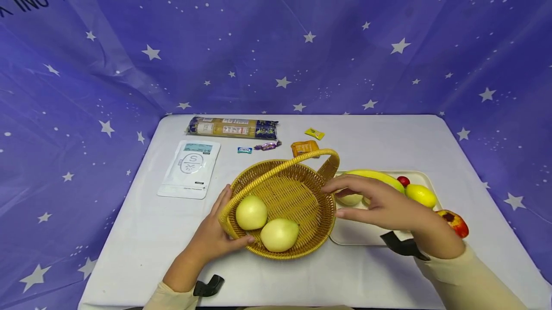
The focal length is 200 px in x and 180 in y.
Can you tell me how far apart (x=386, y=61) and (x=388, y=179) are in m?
0.363

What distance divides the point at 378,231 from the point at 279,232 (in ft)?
0.862

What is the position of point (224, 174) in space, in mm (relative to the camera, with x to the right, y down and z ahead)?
(-151, 62, 584)

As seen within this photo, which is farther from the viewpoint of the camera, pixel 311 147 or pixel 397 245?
pixel 311 147

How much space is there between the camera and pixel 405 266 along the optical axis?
0.456 meters

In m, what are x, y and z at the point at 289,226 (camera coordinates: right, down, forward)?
(0.027, 0.173, 0.442)

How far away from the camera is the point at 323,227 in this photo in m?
0.503

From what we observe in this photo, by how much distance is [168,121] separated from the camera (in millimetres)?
707

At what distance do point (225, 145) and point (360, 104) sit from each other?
1.573ft

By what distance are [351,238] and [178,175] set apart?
0.495m

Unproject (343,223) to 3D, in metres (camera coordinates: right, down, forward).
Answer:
(0.175, 0.200, 0.531)

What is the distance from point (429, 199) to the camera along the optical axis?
493 millimetres

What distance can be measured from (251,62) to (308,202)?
449 millimetres

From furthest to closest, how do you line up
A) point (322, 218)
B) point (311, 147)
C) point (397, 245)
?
point (311, 147) → point (322, 218) → point (397, 245)

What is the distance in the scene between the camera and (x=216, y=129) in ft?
2.139

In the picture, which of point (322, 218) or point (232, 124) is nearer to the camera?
point (322, 218)

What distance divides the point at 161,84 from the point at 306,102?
449mm

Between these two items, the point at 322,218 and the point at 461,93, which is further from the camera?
the point at 461,93

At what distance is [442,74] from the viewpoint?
59.6cm

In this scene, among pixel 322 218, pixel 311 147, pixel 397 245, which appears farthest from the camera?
pixel 311 147

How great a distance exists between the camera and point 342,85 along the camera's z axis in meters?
0.630

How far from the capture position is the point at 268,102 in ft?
2.230

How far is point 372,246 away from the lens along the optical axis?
484 mm
